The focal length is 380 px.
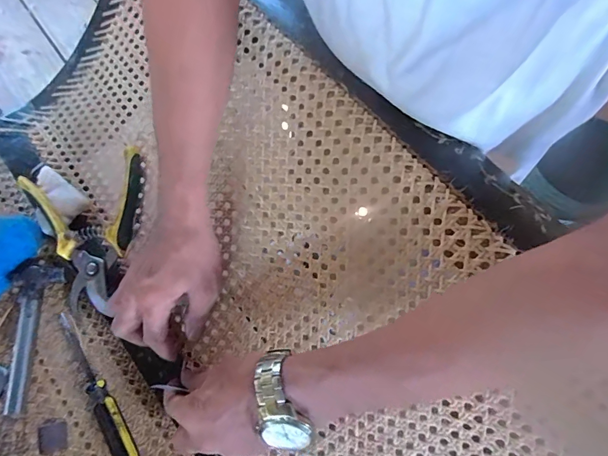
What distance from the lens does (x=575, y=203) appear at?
1.041m

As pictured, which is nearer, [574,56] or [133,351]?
[574,56]

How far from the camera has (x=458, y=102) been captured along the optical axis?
321 millimetres

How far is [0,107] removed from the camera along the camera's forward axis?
1339mm

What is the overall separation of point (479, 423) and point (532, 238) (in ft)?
0.517

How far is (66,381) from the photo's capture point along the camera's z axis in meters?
0.361

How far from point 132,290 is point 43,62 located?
1.583 m

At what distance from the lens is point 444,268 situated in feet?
1.085

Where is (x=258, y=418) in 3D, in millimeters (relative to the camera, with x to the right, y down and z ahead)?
(-35, 146, 277)

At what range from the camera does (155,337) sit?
0.341 meters

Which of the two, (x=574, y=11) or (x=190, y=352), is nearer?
(x=574, y=11)

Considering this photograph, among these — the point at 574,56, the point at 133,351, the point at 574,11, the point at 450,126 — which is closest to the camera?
the point at 574,11

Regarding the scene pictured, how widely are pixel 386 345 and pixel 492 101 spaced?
0.206 meters

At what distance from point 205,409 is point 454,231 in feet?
0.822

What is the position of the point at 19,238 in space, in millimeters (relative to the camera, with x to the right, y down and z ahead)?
(-307, 11, 382)

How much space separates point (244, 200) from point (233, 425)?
0.689ft

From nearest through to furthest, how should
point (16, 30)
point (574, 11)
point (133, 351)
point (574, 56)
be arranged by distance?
1. point (574, 11)
2. point (574, 56)
3. point (133, 351)
4. point (16, 30)

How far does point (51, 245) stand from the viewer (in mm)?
419

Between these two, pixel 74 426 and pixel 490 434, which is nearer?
pixel 490 434

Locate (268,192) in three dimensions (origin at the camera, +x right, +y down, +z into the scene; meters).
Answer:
(-0.037, -0.034, 0.381)

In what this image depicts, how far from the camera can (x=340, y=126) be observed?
1.199ft

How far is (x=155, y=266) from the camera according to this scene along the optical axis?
330mm
